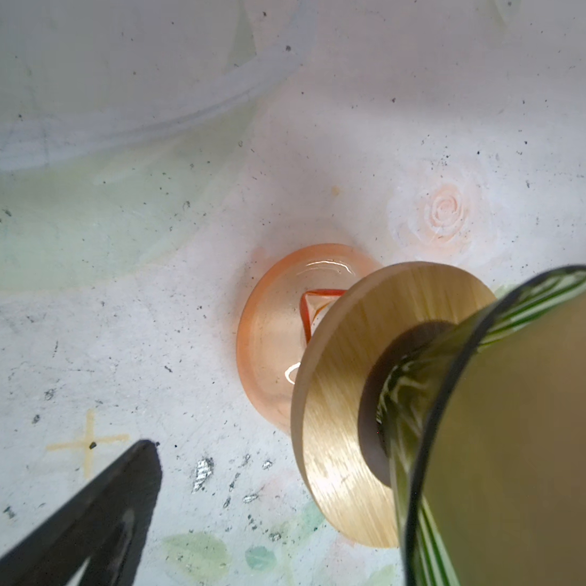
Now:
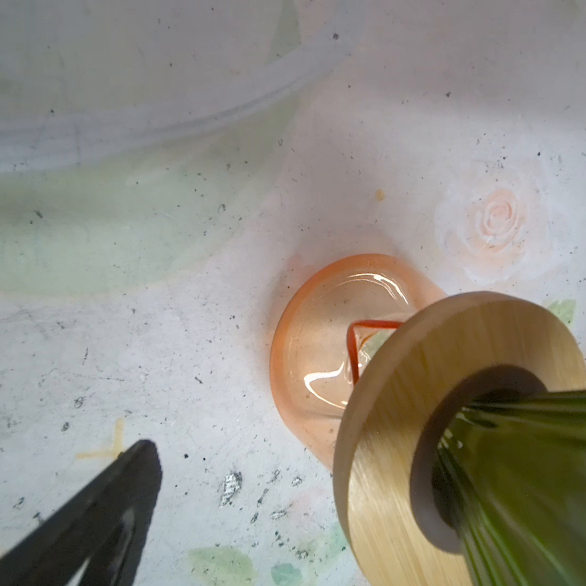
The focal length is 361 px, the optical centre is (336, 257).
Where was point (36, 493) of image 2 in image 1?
[6, 487]
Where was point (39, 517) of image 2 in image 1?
[10, 512]
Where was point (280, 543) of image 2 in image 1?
[254, 526]
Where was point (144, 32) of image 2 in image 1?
[108, 43]
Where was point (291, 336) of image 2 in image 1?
[256, 324]
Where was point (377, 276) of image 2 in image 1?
[334, 263]
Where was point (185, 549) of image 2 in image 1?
[159, 537]
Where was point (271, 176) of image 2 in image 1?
[233, 174]
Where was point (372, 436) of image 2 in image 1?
[322, 383]
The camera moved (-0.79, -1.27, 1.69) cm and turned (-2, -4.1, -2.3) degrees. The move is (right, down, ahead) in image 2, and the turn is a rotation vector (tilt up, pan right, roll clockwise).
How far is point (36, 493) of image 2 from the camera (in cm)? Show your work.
Same point in image 1: (6, 487)
Lens distortion: small, but non-square pixels can throw off triangulation
Estimated depth ≈ 16.2 cm
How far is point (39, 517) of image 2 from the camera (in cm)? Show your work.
Same point in image 1: (10, 512)
Lens distortion: small, but non-square pixels can throw off triangulation
Estimated depth ≈ 16.4 cm
